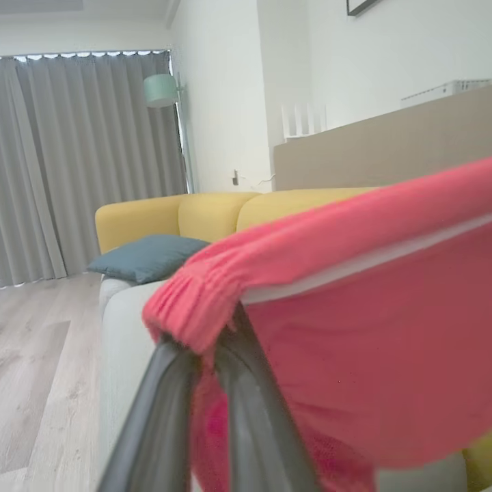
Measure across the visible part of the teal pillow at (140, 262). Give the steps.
Actual span ≈ 48.5 cm
Endpoints: (108, 275), (200, 240)
Span in pixels = sqrt((200 - 108)^2 + (275 - 240)^2) = 98 px
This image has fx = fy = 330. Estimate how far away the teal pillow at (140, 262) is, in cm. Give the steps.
Depth = focal length * actual span / span in pixels = 330 * 48.5 / 98 = 163.3 cm
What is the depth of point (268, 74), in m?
1.632
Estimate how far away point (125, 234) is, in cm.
260.6
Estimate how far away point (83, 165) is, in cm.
330.5
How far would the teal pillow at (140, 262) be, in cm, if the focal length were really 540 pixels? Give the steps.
Depth = focal length * actual span / span in pixels = 540 * 48.5 / 98 = 267.2 cm
